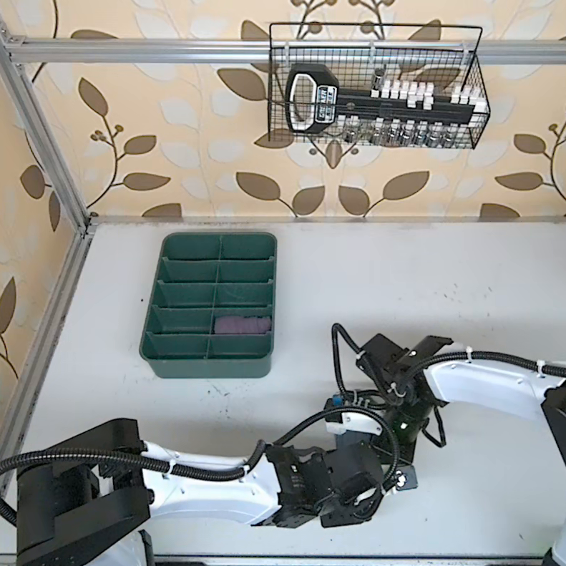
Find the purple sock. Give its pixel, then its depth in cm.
(227, 324), 98.2 cm
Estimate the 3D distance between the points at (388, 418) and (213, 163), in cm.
66.4
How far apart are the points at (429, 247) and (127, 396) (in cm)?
72.4
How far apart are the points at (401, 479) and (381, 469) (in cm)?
6.3
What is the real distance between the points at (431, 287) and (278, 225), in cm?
37.1
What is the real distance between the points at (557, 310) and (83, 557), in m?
0.95
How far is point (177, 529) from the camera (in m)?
0.87
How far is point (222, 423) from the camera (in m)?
0.92
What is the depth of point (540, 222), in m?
1.23
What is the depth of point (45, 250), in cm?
108.4
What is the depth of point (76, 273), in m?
1.15
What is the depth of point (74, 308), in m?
1.09
